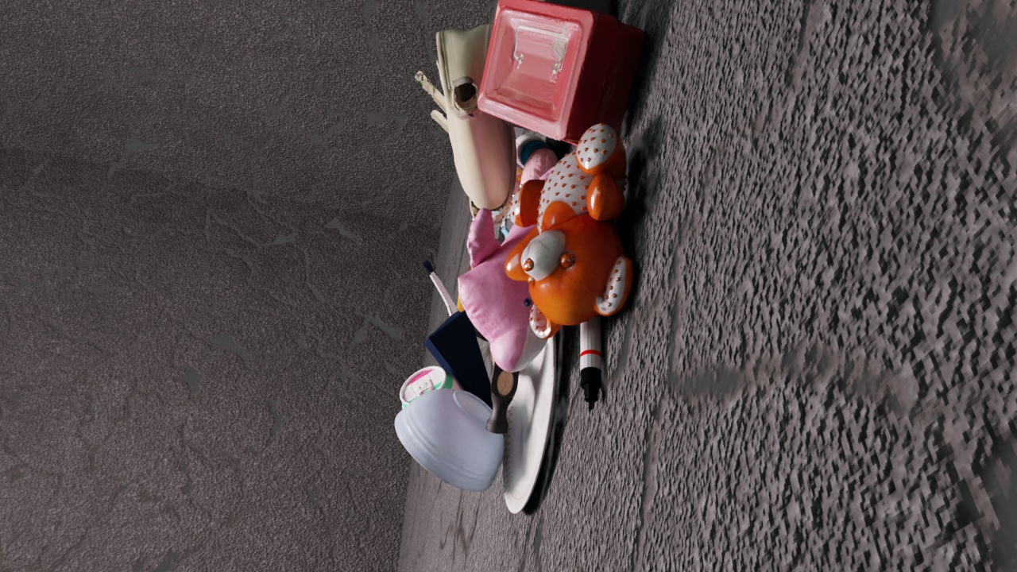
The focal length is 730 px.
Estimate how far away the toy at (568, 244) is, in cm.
66.3
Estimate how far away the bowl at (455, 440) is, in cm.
93.2
